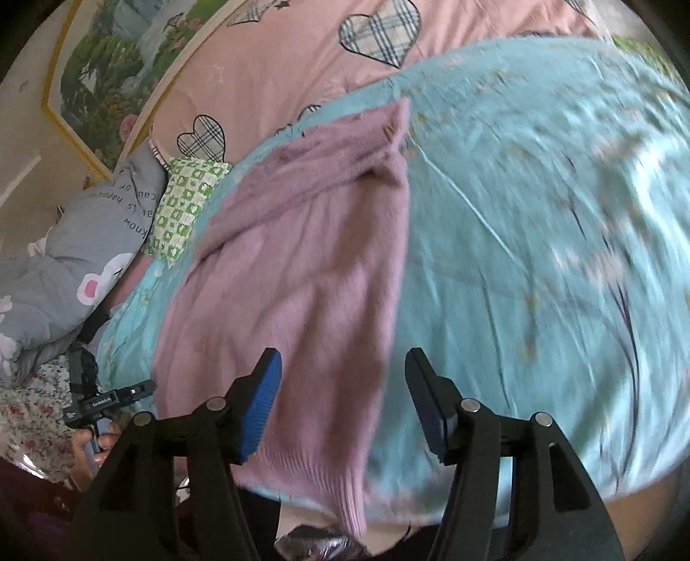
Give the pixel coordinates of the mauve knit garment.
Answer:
[301, 276]

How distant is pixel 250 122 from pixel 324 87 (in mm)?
229

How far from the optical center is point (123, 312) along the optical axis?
59.6cm

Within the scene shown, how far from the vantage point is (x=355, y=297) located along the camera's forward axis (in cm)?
18.8

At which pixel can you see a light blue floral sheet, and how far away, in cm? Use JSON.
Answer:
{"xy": [538, 241], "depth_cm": 12.9}

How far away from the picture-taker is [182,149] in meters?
0.678

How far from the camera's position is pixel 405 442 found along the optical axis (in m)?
0.118

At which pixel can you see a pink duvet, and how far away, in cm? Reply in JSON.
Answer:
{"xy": [276, 73], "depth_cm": 47.8}

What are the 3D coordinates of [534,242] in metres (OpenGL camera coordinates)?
(0.116, 0.028, -0.131)

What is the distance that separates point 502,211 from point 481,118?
0.178 m

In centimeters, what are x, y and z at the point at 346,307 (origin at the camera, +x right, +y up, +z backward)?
(0.2, -1.3, -18.7)

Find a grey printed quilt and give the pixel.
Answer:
(73, 255)

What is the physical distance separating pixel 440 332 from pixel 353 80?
0.621 meters

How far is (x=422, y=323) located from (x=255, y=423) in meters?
0.107

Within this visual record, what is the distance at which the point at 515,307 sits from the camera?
12.1 cm

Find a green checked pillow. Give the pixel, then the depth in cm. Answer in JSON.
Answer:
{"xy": [183, 207], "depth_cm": 69.3}

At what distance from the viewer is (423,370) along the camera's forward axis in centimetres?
9.5

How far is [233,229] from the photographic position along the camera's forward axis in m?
0.418

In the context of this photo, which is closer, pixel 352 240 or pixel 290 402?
pixel 290 402

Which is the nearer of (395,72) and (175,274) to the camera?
(395,72)

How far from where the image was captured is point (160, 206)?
2.304ft

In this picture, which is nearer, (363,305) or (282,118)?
(363,305)
